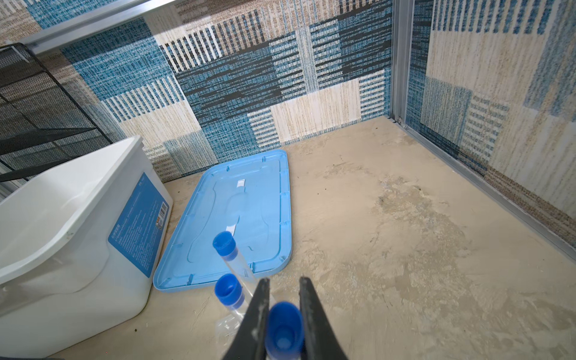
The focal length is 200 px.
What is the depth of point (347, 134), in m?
0.55
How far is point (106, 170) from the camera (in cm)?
46.2
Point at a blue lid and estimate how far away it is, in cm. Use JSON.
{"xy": [238, 201], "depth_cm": 45.2}
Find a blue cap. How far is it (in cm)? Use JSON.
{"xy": [229, 288], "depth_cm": 13.7}
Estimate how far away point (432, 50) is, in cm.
42.9
